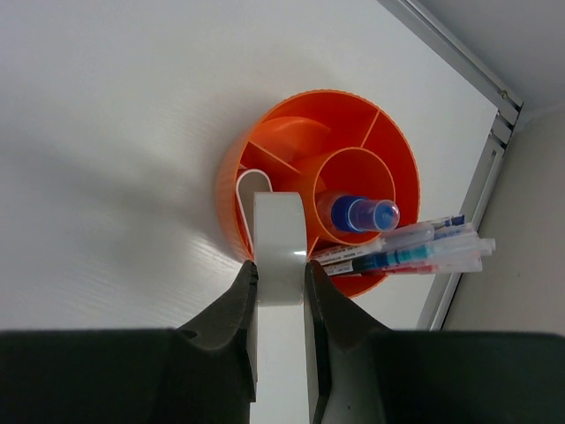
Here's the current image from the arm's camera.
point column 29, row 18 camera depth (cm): 24.8
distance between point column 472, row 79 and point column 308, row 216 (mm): 350
